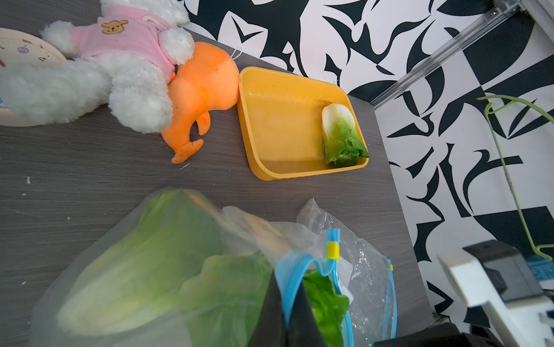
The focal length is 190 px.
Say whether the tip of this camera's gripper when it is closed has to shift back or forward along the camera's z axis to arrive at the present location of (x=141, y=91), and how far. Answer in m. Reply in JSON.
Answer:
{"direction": "forward", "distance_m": 0.146}

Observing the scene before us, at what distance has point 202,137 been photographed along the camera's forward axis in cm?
39.4

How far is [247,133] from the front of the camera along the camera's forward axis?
1.218ft

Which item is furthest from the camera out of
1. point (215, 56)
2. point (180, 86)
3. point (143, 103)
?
point (215, 56)

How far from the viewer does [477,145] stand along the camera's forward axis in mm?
551

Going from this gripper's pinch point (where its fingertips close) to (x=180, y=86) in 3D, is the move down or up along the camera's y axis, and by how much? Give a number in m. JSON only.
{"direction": "up", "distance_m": 0.177}

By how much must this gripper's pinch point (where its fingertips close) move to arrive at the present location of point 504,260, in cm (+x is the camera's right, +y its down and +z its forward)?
(15.7, 1.2, 4.2)

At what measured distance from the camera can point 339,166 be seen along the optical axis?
51.4cm

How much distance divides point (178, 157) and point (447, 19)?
76.9cm

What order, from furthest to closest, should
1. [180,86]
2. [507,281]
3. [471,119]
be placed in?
[471,119], [180,86], [507,281]

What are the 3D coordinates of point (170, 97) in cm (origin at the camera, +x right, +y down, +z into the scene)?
(-18.6, -10.8, 32.2)

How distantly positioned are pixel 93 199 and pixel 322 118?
19.32 inches

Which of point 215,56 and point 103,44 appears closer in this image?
point 103,44

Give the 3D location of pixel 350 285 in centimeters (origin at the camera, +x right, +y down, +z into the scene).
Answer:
(15.5, 25.3, 44.0)

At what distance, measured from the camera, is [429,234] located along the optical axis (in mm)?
637

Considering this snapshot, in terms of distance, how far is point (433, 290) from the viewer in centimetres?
61.3

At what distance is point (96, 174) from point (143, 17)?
243 millimetres

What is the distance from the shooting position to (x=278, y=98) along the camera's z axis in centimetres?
52.3

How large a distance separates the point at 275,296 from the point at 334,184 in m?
0.489

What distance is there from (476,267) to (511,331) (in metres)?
0.041

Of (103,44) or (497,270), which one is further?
(103,44)

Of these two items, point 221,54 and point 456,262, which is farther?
point 221,54

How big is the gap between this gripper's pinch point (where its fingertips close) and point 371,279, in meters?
0.488

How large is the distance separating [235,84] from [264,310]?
38.2cm

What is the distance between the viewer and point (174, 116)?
1.056 ft

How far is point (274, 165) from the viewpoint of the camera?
1.471 ft

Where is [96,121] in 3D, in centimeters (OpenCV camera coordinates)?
(-30.3, -6.9, 31.4)
